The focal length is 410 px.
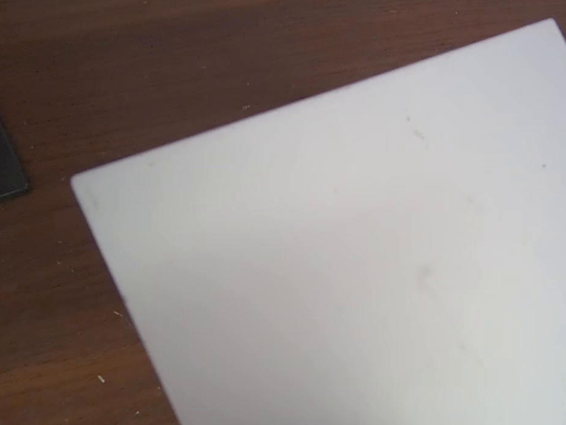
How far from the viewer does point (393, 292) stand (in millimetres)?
96

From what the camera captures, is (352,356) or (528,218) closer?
(352,356)

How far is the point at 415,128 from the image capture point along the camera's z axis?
113 mm

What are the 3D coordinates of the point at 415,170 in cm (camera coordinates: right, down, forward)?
(3.6, -1.0, 10.9)

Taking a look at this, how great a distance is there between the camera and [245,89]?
0.923 feet

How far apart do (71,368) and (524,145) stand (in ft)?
0.724

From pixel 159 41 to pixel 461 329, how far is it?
0.249m

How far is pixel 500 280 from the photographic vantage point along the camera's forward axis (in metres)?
0.104

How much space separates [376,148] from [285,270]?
4.0 centimetres

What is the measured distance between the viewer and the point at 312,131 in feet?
0.346

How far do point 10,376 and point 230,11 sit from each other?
0.237 metres

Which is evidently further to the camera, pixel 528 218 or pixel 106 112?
pixel 106 112

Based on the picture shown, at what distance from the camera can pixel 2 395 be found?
0.201 metres

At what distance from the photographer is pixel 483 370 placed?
0.093m

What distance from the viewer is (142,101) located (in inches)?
10.41

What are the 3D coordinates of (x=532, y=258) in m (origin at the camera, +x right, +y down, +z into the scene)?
(0.071, 0.012, 0.108)

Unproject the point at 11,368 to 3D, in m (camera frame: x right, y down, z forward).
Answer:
(-0.132, 0.073, 0.205)

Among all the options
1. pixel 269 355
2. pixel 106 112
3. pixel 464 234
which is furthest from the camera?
pixel 106 112

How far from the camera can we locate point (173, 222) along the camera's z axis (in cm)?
9.1

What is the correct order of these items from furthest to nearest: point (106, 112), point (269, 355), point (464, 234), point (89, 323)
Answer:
point (106, 112) → point (89, 323) → point (464, 234) → point (269, 355)

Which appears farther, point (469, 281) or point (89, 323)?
point (89, 323)

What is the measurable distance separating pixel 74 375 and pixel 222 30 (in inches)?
8.35

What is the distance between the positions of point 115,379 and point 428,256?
180 millimetres
